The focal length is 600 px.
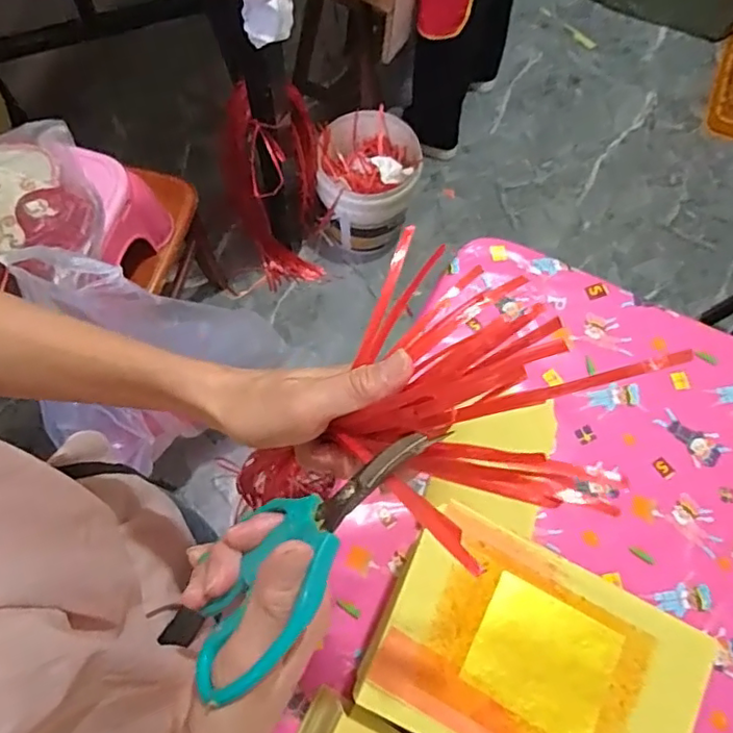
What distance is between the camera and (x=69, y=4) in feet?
4.369

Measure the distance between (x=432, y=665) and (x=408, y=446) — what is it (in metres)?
0.271

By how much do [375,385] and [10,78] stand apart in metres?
1.605

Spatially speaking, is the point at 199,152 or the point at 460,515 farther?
the point at 199,152

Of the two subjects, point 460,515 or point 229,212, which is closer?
point 460,515

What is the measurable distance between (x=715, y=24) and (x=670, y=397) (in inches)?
61.99

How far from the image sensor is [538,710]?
0.457 meters

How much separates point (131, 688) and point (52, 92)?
1644 mm

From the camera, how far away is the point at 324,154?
4.613ft

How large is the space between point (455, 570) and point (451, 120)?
1.355 metres

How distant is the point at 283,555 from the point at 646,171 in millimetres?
1767

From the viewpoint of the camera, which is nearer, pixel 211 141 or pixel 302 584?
pixel 302 584

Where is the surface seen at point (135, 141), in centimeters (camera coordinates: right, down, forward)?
(-61.2, -59.6, 155.0)

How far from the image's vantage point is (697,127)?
1.737m

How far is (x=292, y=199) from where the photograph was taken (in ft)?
4.663

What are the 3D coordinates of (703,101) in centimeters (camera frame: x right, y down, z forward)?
(96.4, -76.2, 177.7)

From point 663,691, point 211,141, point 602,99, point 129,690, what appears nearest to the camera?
point 129,690

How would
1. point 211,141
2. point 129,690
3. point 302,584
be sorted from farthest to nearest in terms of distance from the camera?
point 211,141
point 129,690
point 302,584

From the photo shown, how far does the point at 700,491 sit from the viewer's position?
0.670 m

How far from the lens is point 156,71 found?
5.083 feet

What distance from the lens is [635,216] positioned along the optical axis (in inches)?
64.15

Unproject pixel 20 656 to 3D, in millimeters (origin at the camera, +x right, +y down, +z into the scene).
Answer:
(-131, 110, 219)

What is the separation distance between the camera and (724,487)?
674mm
